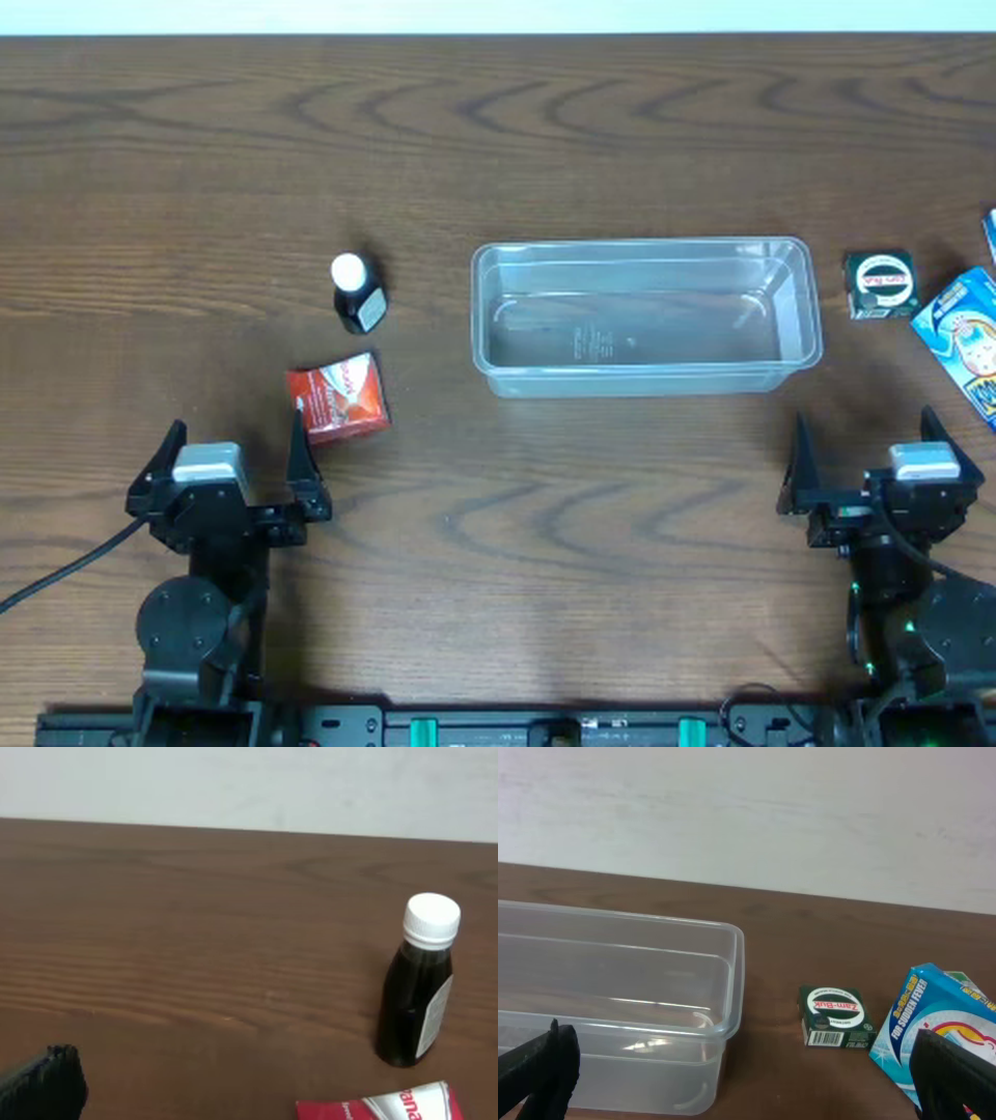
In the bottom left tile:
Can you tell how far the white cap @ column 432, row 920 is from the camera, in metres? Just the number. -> 0.253
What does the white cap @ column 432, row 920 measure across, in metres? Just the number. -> 0.030
